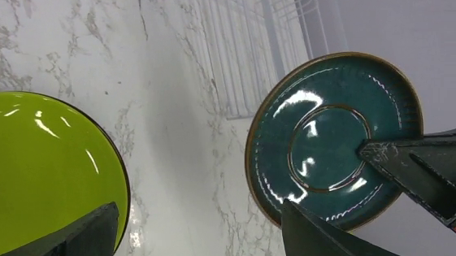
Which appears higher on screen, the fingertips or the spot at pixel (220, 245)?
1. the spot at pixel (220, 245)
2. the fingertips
2
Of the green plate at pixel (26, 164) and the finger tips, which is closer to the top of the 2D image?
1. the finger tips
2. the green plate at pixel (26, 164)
2
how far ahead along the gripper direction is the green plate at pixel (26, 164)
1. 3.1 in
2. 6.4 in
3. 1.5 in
1
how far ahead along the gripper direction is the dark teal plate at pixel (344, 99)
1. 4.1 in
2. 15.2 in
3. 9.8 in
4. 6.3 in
1
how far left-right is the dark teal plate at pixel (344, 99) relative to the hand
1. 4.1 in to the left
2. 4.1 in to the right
2
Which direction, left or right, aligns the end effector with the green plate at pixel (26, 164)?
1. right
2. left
2
